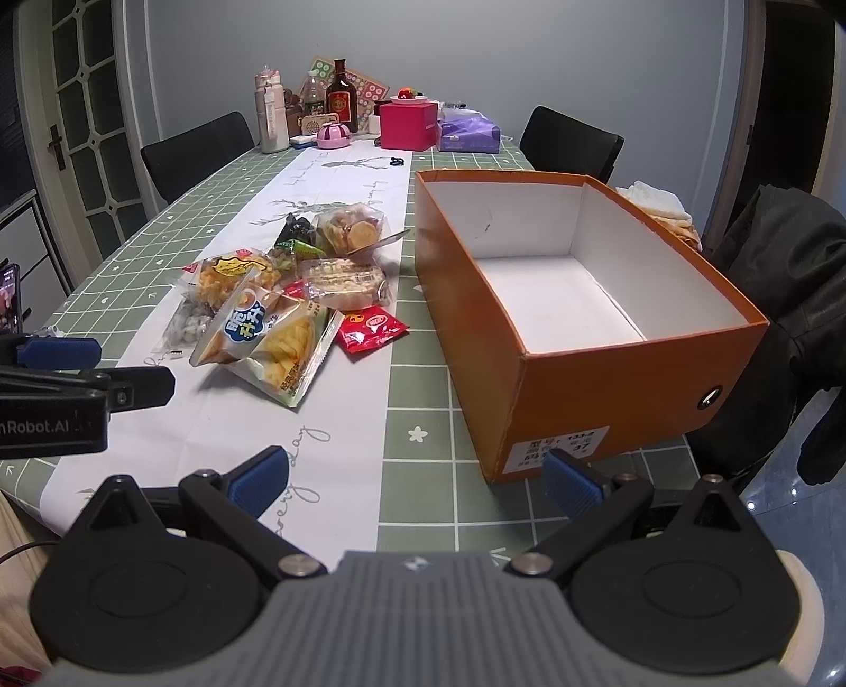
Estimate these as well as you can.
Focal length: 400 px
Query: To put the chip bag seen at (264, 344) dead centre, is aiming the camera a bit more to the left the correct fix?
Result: yes
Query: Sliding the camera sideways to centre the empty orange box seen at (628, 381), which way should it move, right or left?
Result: right
